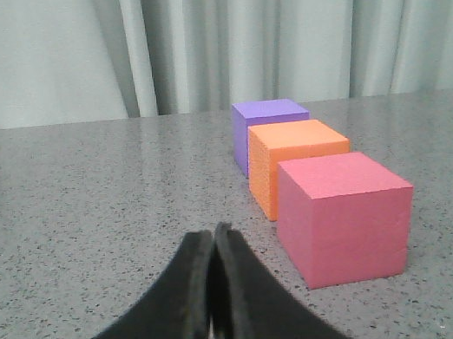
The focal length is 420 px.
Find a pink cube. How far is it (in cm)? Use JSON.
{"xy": [344, 207], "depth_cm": 23.4}
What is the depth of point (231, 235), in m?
0.114
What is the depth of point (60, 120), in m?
0.633
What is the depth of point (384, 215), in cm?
24.0
